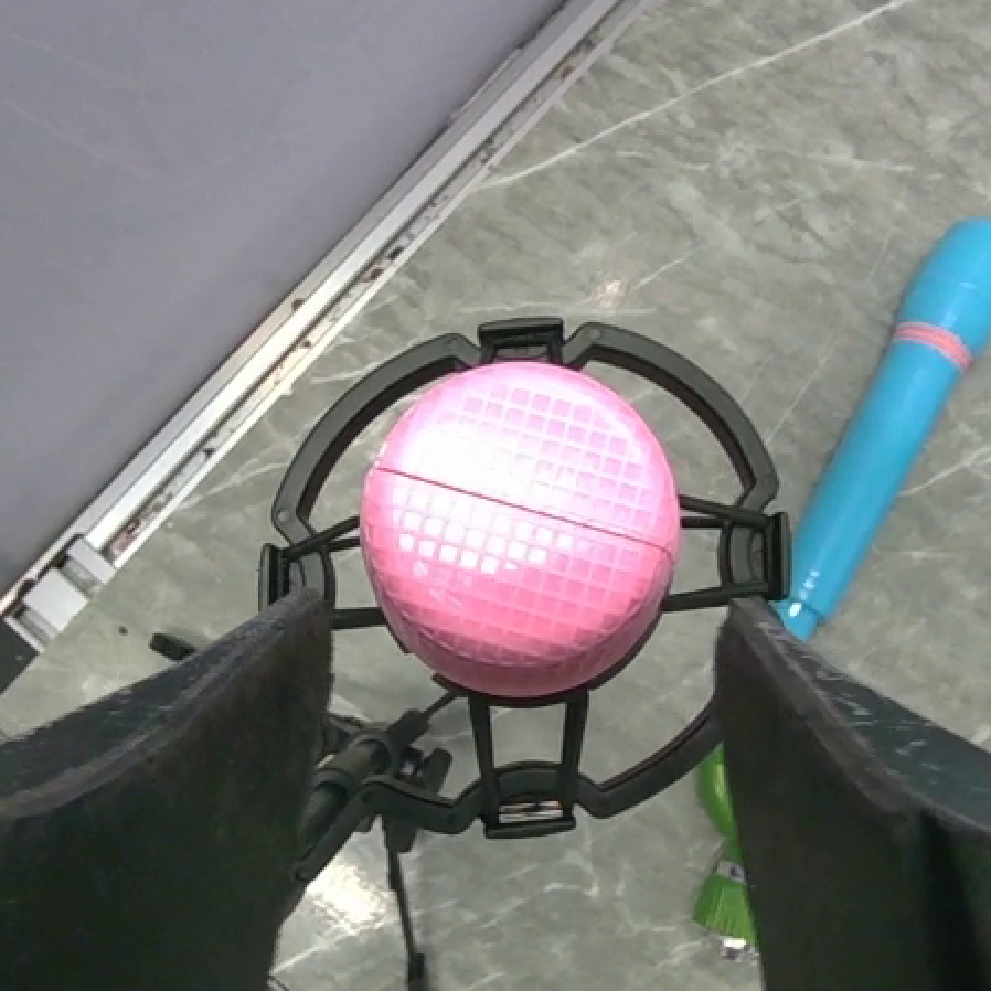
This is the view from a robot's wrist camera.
To put a marker next to the blue microphone at (965, 283) on the side farthest from the pink microphone at (521, 515), should it go on the right or left of the blue microphone at (965, 283) in the photo?
A. right B. left
A. right
To make 'the pink microphone at (521, 515) is ___ the camera than the blue microphone at (965, 283)' true, which would you put in the blank, closer to or farther from?
A. farther from B. closer to
B. closer to
Seen from the camera, in which direction would pushing the blue microphone at (965, 283) sideways never bring it nearer to the pink microphone at (521, 515): left or right?
A. right B. left
A. right
